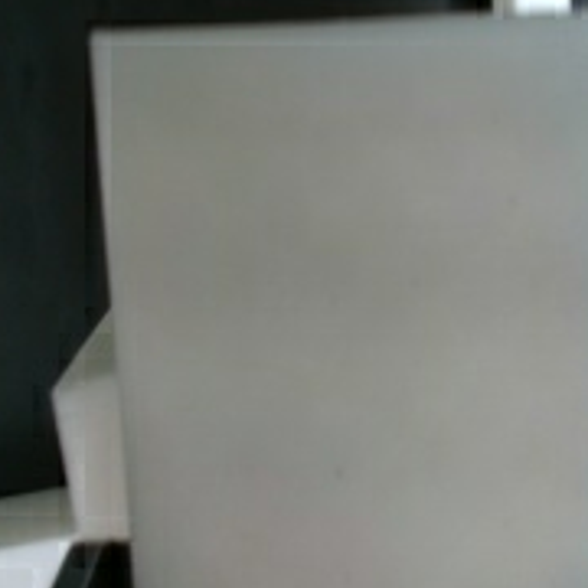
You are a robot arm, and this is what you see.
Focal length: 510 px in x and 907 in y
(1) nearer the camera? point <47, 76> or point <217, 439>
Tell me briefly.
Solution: point <217, 439>
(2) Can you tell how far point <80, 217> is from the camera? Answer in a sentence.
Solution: Point <80, 217> sits about 247 mm away.
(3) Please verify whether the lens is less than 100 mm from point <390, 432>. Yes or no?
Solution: yes
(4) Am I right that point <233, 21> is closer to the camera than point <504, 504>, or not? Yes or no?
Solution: no
